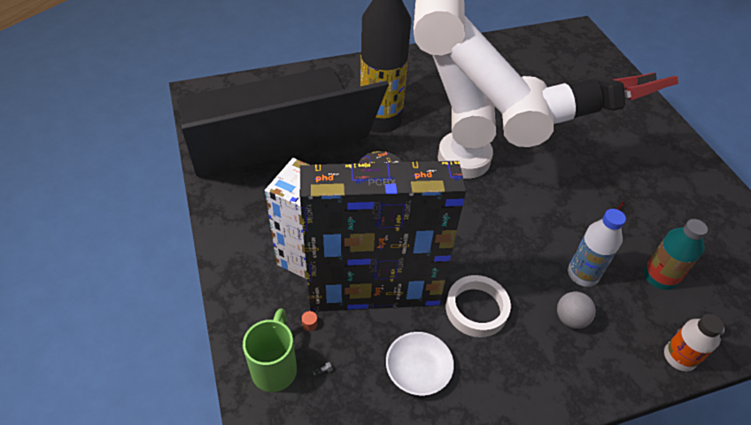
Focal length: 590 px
(1) Any idea how far pixel (341, 310) is from the bottle at (597, 249)?
(A) 408 mm
(B) 202 mm
Solution: A
(2) Any idea how far pixel (377, 32) is from the box at (379, 232)?
(A) 606 mm
(B) 893 mm
(C) 411 mm
Solution: C
(3) Any idea how far pixel (77, 112) is from the cylinder at (309, 320)?
(A) 408 mm
(B) 828 mm
(C) 201 mm
(D) 1679 mm
Solution: D
(4) Any idea how far pixel (277, 239) is from pixel (547, 161)?
(A) 303 mm
(B) 566 mm
Solution: B
(5) Any idea how far pixel (450, 138) is from pixel (474, 159)?
(A) 33 mm
(B) 69 mm
Solution: B
(6) farther from camera: the bottle at (597, 249) or pixel (474, 159)?
(A) the bottle at (597, 249)
(B) pixel (474, 159)
Solution: B
